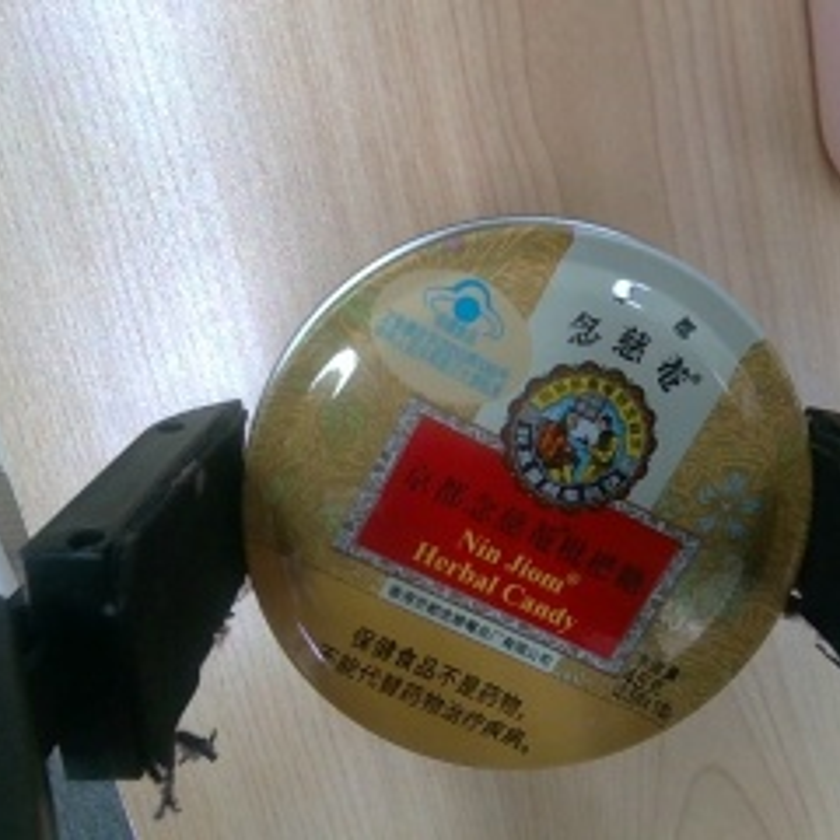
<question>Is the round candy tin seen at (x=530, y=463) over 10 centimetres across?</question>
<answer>nope</answer>
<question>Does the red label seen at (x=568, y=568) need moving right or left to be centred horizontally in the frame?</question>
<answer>left</answer>
